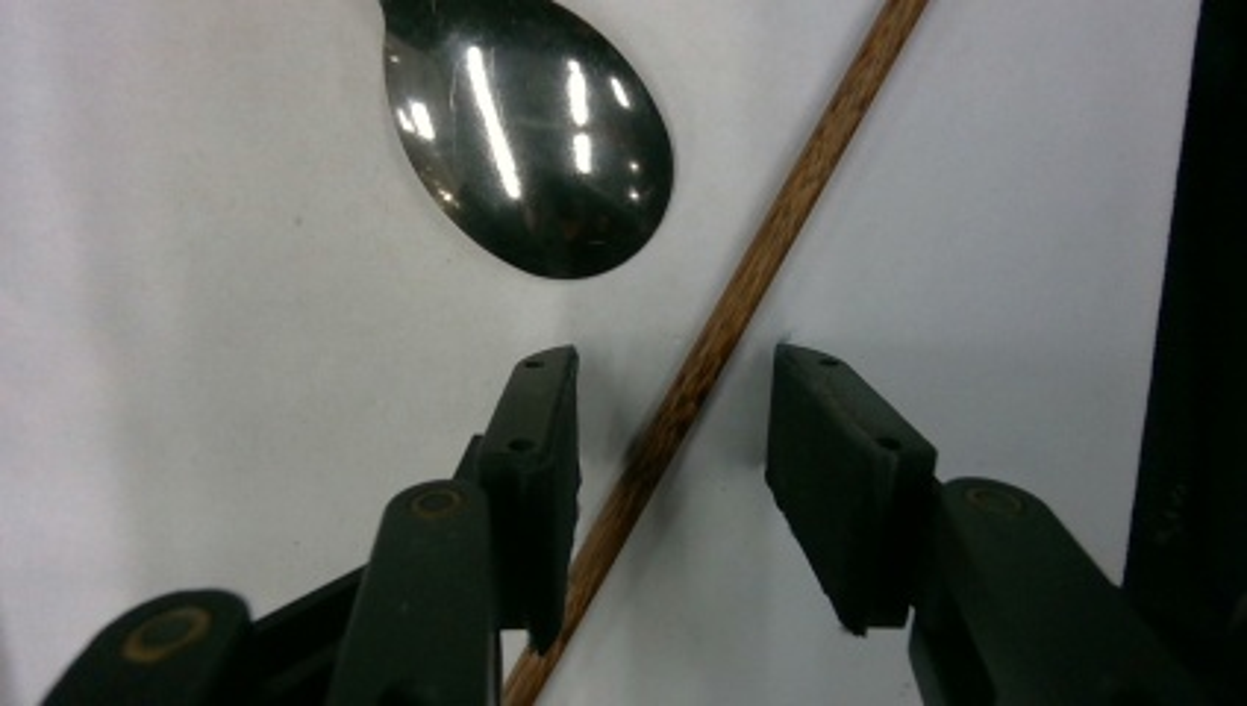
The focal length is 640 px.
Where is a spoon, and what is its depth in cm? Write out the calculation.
Pixel: (533, 139)
Opposite edges: (401, 139), (669, 139)
Size in pixels = 669 - 401 = 268 px
Physical size ≈ 4.5 cm
Distance from the camera = focal length * physical size / size in pixels = 640 * 4.5 / 268 = 10.7 cm
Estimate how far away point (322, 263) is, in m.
0.113
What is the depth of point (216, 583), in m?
0.127
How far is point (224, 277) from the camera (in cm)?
11.5
